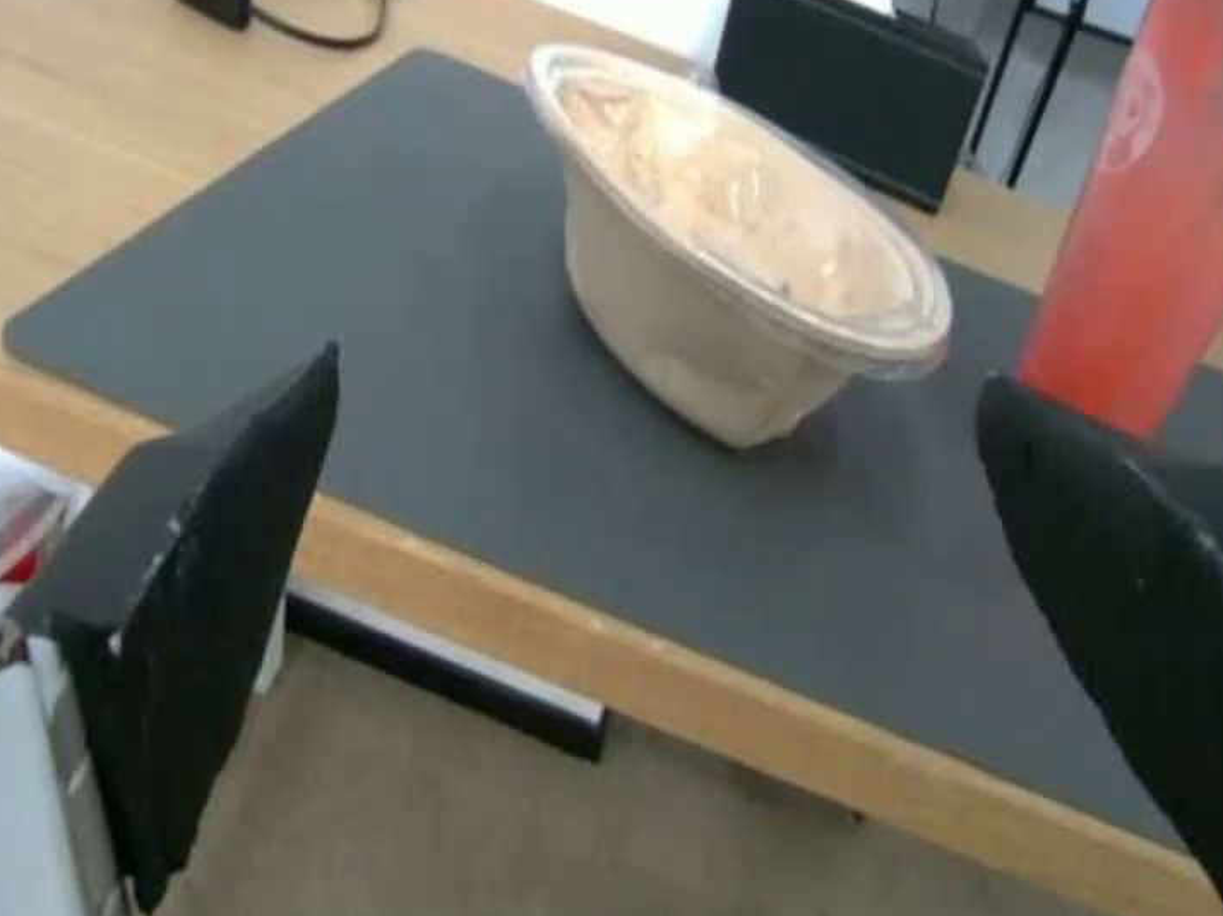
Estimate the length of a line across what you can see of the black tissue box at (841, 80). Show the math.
Physical size: about 19.4 cm
Opposite edges: (724, 31), (966, 133)
Apparent size = sqrt((966 - 724)^2 + (133 - 31)^2) = 263 px
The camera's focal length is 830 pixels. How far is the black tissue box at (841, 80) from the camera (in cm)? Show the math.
Depth = focal length * physical size / apparent size = 830 * 19.4 / 263 = 61.2 cm
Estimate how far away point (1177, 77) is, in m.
0.301
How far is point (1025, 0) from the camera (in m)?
2.412
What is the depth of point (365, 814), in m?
1.039
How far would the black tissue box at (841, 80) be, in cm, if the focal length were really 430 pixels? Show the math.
Depth = focal length * physical size / apparent size = 430 * 19.4 / 263 = 31.7 cm
